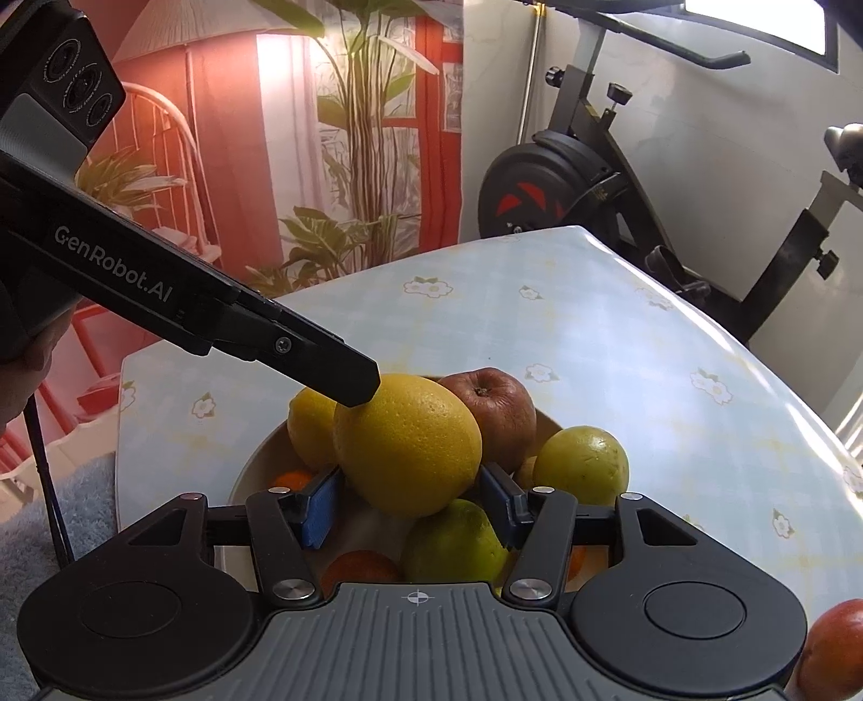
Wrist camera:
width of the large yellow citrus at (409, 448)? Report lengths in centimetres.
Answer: 4.7
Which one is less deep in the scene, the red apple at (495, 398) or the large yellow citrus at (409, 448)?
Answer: large yellow citrus
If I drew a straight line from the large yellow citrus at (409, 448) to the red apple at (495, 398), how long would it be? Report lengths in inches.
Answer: 3.3
